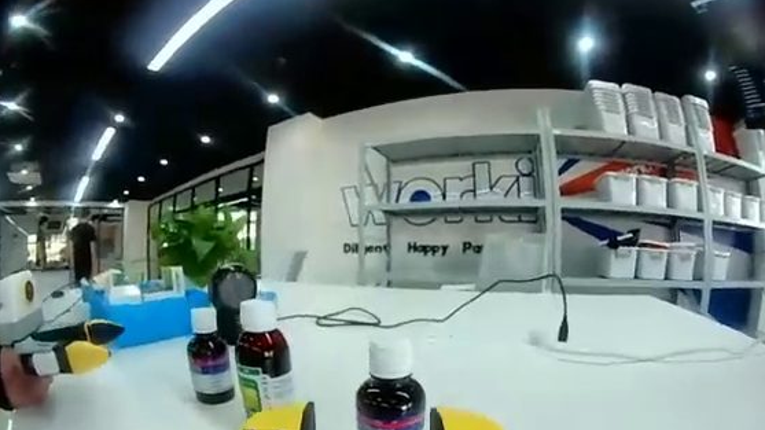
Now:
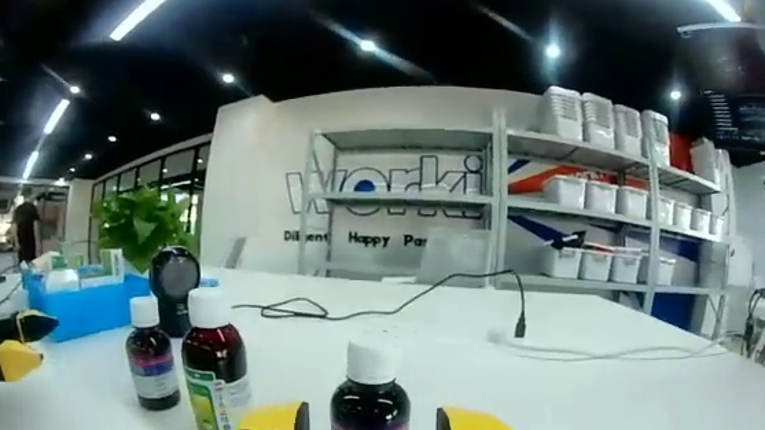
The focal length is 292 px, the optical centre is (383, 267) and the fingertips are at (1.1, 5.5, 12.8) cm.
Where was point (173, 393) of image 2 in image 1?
[228, 390]
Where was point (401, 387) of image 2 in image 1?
[417, 382]
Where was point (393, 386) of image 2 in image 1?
[409, 381]
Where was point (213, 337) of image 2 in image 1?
[261, 339]
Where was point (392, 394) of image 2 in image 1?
[409, 389]
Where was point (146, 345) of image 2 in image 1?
[204, 348]
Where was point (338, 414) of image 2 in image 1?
[362, 405]
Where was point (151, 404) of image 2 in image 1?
[208, 398]
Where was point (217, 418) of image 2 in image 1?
[263, 407]
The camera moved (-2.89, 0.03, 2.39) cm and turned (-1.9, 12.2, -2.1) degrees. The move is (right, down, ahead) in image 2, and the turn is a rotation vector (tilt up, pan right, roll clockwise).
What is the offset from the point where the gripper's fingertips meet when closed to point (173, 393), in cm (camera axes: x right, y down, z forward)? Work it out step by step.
In image 1: (228, 390)
Lens distortion: too large to triangulate
Depth by eye ≈ 19.8 cm
Right of the camera ≈ -19.4 cm
Down from the camera ≈ 11.6 cm
Offset = (right, down, depth) − fingertips = (-19.4, 11.6, 19.8) − (1.1, 5.5, 12.8) = (-20.5, 6.1, 7.0) cm
Between the fingers? no
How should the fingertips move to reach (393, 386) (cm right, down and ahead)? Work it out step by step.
In image 1: (409, 381)
Lens distortion: small
With the camera's turn undone = (409, 381) rotated by (1.9, -12.2, 2.1) degrees = (343, 370)
Disparity in x = 343 − 393 = -50 px
Pixels from centre = 343 − 383 = -40 px
Depth = (focal length × move right − pixels from centre × move ahead) / disparity = (292 × (-2.89) − (-40) × 2.39) / (-50) = (-843.88 − (-95.6)) / (-50) = -748.28 / (-50) = 15.0 cm
Right of the camera ≈ 0.5 cm
Down from the camera ≈ 6.5 cm
Offset = (right, down, depth) − fingertips = (0.5, 6.5, 15.0) − (1.1, 5.5, 12.8) = (-0.6, 1.0, 2.2) cm
Between the fingers? no
